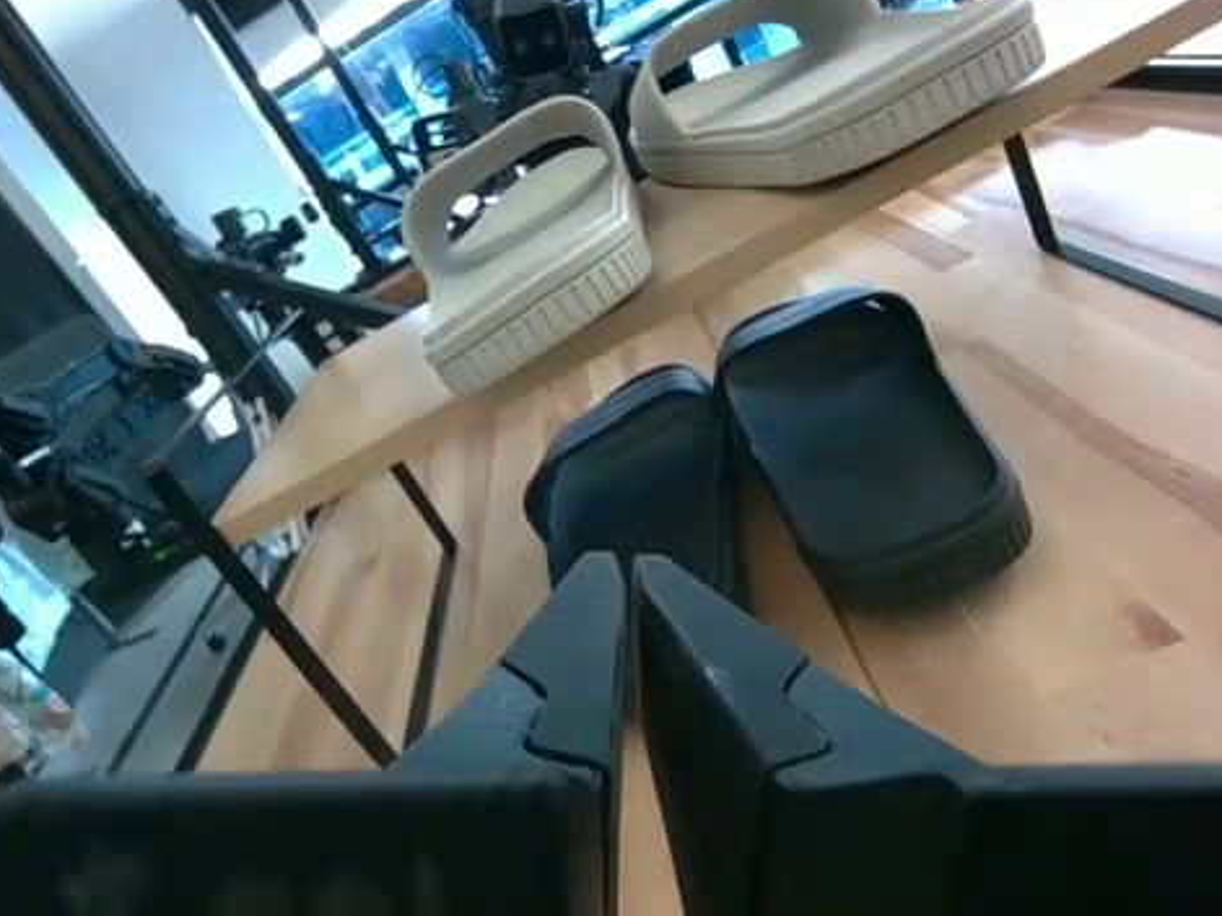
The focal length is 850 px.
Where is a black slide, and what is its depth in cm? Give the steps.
Position in the image: (888, 476)
Edges: (777, 499), (958, 397)
Size in pixels = √((958 − 777)² + (499 − 397)²) = 208 px
Real size ≈ 8.7 cm
Depth = focal length × real size ÷ size in pixels = 850 × 8.7 ÷ 208 = 35.6 cm
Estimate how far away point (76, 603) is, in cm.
83.4
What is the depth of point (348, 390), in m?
0.400
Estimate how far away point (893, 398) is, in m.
0.375
